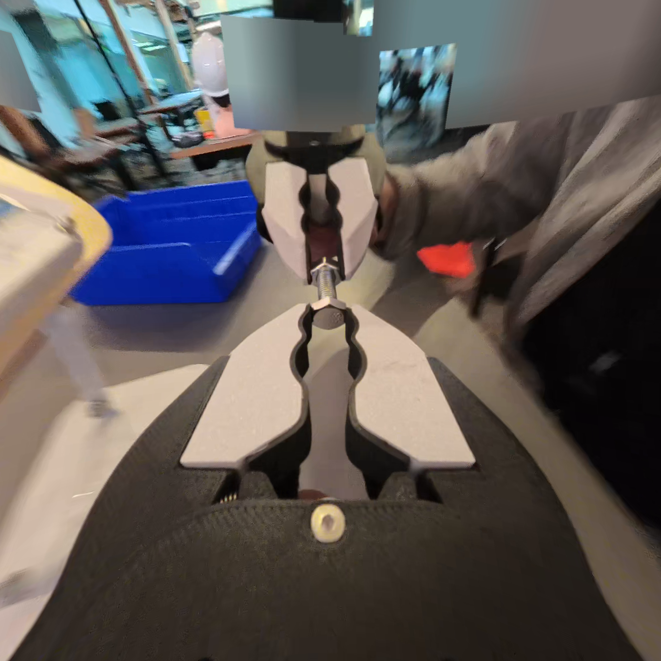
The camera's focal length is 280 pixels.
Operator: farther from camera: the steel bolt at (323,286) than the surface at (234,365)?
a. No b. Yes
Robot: b
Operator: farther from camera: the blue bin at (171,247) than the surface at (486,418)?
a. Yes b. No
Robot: a
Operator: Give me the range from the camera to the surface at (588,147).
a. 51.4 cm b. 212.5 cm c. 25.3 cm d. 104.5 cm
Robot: c
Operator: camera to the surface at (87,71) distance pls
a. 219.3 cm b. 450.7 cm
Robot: b
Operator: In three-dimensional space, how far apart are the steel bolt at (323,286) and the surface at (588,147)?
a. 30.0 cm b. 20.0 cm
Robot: a
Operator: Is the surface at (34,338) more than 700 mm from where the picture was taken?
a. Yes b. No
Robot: b
